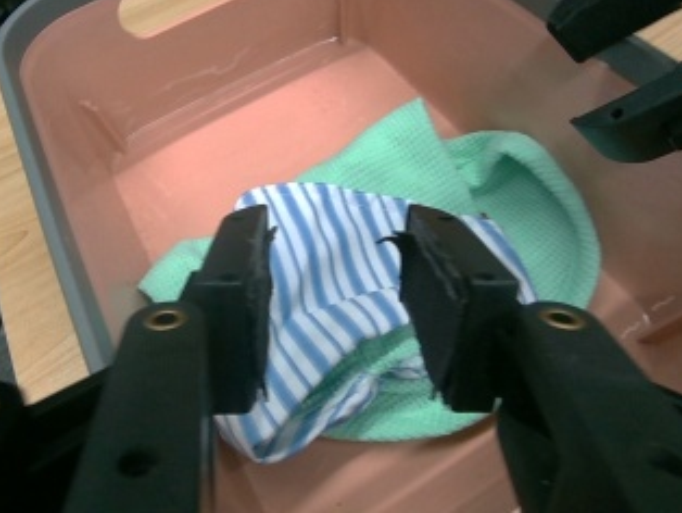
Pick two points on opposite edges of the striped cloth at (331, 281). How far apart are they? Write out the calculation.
Actual span ≈ 10.1 cm
Endpoints: (316, 436), (341, 190)
Span in the image = √((341 - 316)² + (436 - 190)²) = 247 px
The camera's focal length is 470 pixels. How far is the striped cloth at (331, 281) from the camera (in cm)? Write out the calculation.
Depth = focal length · actual span / span in the image = 470 · 10.1 / 247 = 19.2 cm
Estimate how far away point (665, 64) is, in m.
0.14
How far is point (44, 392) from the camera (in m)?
0.21
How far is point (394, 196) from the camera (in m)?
0.21
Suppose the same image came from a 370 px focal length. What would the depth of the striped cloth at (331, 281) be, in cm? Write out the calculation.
Depth = focal length · actual span / span in the image = 370 · 10.1 / 247 = 15.1 cm
